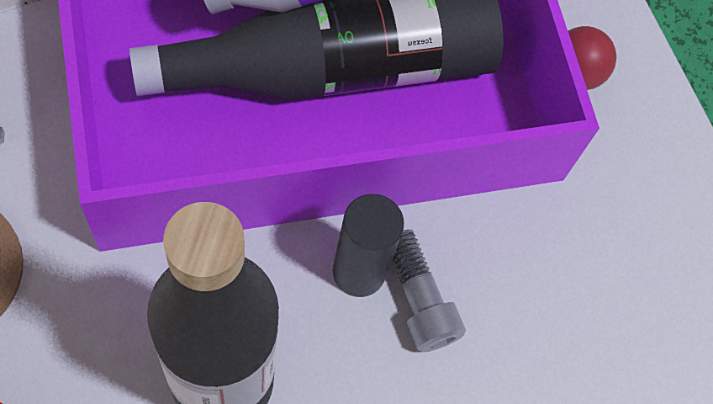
| measured depth of the spot at pixel (248, 2) | 60 cm |
| est. distance the bolt @ (425, 299) to the bottle @ (332, 50) | 16 cm |
| sensor-to-bottle @ (332, 50) distance | 61 cm |
| range to the cylinder @ (367, 244) | 54 cm |
| the bolt @ (425, 299) distance from lens | 59 cm |
